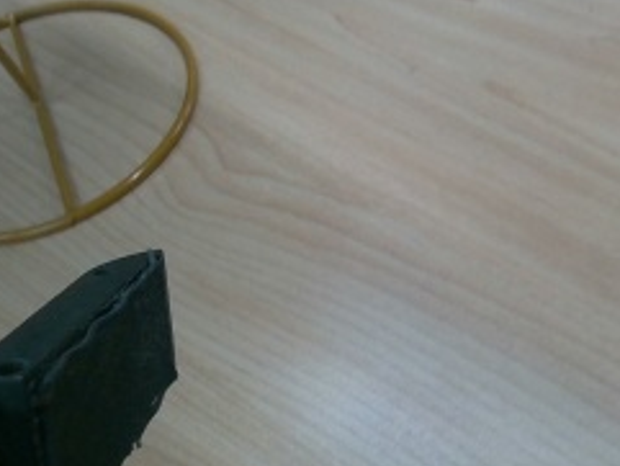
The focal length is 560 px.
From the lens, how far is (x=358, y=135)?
0.253m

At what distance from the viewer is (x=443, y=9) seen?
292mm

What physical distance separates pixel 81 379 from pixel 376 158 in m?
0.191

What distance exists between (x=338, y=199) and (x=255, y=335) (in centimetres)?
6.7

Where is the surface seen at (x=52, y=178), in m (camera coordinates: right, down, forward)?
(-0.114, -0.024, 0.262)

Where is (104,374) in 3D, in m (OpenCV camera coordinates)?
(-0.026, 0.018, 0.075)

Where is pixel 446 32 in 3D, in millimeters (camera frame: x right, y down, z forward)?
(70, -103, 282)

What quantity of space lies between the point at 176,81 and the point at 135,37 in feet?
0.150

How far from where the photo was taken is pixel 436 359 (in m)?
0.194

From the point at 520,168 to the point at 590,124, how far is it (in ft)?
0.137

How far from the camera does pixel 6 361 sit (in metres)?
0.064

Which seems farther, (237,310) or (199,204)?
(199,204)

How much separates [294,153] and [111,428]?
0.187 m

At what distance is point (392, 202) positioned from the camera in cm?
23.2

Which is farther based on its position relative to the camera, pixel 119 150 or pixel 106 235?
pixel 119 150

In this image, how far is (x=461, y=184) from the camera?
232 millimetres

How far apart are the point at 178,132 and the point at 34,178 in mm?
67

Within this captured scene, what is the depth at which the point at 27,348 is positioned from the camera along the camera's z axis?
0.067 metres

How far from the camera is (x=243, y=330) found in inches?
8.27

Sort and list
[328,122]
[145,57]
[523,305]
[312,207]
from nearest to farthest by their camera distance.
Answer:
[523,305] < [312,207] < [328,122] < [145,57]

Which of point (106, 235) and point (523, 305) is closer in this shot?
point (523, 305)

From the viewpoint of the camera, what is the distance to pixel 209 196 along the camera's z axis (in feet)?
0.805

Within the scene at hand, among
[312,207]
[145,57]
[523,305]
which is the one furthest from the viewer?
[145,57]
